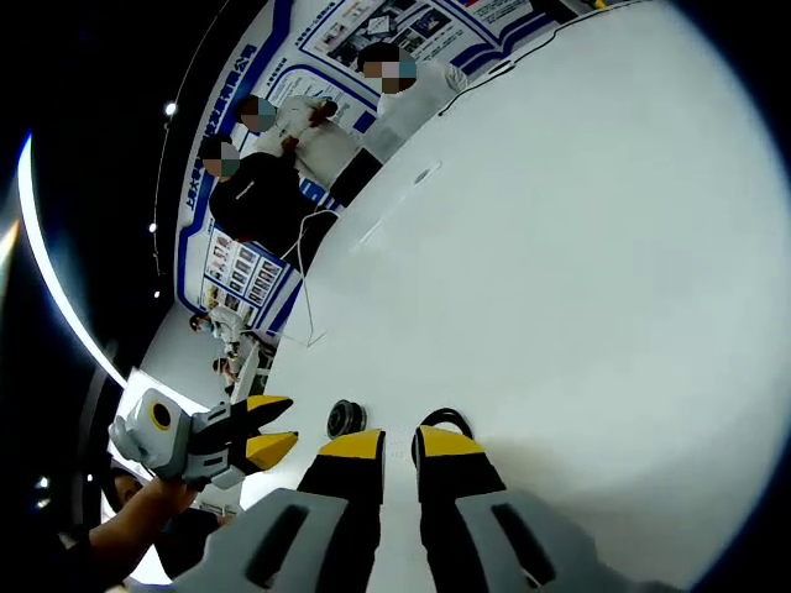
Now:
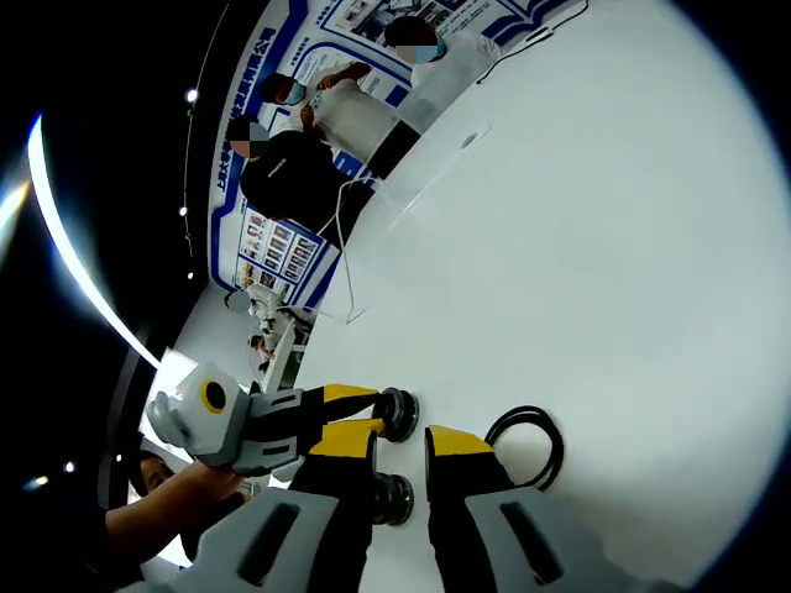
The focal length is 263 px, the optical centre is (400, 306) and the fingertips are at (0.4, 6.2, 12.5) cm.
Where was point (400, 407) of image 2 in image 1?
[349, 416]
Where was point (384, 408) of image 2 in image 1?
[337, 416]
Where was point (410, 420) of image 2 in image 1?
[358, 427]
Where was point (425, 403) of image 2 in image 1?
[372, 412]
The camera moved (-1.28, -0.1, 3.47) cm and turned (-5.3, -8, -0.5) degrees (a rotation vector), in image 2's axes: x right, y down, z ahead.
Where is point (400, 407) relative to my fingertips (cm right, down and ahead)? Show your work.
Match in image 1: (349, 416)
Lens distortion: too large to triangulate
Depth: about 18.1 cm
Right of the camera: about 0.0 cm
Down from the camera: about 7.4 cm
Offset = (right, down, depth) - fingertips = (0.0, 7.4, 18.1) - (0.4, 6.2, 12.5) = (-0.4, 1.2, 5.6) cm
Between the fingers? no
